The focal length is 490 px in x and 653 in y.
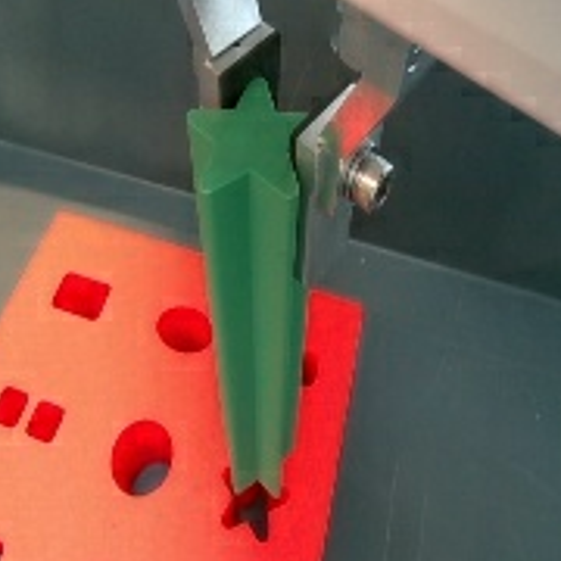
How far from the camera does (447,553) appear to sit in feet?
0.994

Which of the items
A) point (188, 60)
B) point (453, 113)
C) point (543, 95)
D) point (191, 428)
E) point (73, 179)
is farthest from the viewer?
point (73, 179)

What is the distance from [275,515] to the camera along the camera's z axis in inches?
10.22

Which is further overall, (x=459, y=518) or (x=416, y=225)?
(x=416, y=225)

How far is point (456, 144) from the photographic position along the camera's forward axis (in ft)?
1.164

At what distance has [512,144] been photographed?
0.345 meters

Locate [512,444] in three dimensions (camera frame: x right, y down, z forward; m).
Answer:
(0.160, 0.085, 0.340)

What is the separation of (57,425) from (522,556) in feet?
0.977

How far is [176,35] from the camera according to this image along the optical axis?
361 millimetres

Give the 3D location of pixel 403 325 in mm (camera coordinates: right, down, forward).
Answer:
(95, 27, 381)

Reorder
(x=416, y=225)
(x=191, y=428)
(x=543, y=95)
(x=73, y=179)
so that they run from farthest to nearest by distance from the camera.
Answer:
1. (x=73, y=179)
2. (x=416, y=225)
3. (x=191, y=428)
4. (x=543, y=95)

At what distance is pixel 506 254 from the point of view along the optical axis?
389 mm

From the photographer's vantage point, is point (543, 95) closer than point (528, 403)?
Yes

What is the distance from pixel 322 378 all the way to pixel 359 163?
7.69 inches

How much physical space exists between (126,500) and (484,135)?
292mm

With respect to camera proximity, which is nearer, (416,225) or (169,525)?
(169,525)

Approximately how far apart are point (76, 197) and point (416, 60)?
392 mm

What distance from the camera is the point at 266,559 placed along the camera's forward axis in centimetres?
24.9

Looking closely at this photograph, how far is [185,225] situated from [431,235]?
20.4 centimetres

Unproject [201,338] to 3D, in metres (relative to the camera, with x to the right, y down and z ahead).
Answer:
(-0.055, 0.030, 0.332)

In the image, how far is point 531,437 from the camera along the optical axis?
34.3cm

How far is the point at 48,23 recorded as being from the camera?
382 millimetres

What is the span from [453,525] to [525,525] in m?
0.047
